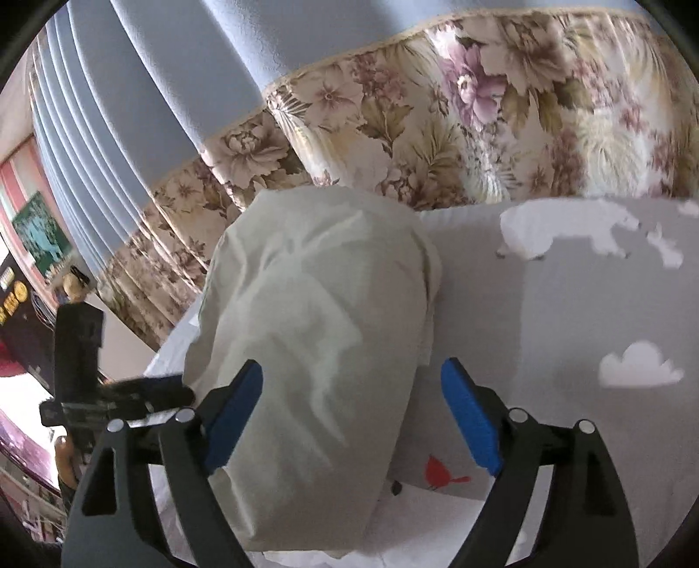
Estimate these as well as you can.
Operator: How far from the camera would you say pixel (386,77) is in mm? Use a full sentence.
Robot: The distance between the lens and pixel (386,77) is 343mm.
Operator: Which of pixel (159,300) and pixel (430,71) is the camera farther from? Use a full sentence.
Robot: Comparing pixel (159,300) with pixel (430,71), the object at greater depth is pixel (159,300).
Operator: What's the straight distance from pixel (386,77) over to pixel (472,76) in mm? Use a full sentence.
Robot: The Euclidean distance from pixel (386,77) to pixel (472,76) measures 161mm.
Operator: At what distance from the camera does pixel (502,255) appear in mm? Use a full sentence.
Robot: Looking through the camera, pixel (502,255) is about 239mm away.
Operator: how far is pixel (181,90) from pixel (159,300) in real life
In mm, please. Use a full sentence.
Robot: The Euclidean distance from pixel (159,300) to pixel (181,90) measures 1284mm.
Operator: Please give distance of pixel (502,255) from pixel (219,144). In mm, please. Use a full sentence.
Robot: Pixel (502,255) and pixel (219,144) are 516mm apart.
